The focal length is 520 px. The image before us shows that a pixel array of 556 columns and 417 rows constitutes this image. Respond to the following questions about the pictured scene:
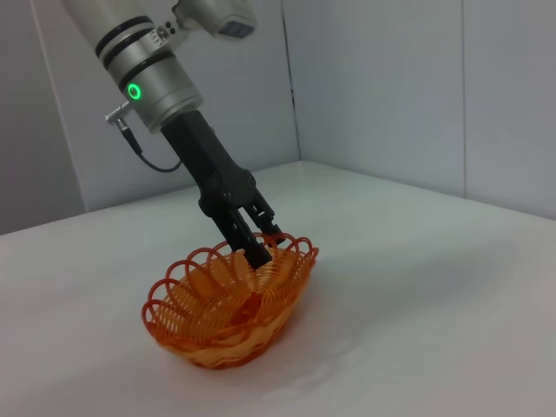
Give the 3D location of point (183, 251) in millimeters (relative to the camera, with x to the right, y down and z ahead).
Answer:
(-119, 50, 626)

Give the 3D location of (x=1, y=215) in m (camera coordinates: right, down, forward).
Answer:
(-0.563, 0.011, 1.060)

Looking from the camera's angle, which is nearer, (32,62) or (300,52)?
(32,62)

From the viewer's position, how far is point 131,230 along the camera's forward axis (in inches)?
28.88

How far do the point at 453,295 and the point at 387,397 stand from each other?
0.468 ft

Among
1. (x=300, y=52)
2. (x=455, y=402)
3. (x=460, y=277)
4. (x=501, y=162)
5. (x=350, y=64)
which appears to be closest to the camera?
(x=455, y=402)

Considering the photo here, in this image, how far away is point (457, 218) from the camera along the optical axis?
24.21 inches

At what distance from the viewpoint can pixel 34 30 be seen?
2.762ft

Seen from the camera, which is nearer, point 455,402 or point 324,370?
point 455,402

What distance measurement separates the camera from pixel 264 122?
1007 mm

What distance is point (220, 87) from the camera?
95.0 cm

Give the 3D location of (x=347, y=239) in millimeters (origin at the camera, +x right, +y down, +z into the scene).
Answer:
(72, 34, 595)

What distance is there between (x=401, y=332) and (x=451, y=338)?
3.6 centimetres

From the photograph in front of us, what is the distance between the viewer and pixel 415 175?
76.4 centimetres

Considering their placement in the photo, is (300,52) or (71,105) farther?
(300,52)

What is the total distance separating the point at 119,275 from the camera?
1.901 ft

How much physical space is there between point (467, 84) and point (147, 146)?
1.744ft

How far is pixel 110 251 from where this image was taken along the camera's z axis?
65.9 centimetres

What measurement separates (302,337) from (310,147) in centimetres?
64.5

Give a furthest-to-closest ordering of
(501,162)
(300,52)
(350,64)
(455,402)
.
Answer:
(300,52) → (350,64) → (501,162) → (455,402)

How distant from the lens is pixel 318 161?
1.002 meters

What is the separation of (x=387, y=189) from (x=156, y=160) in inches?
16.07

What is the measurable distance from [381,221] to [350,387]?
317 mm
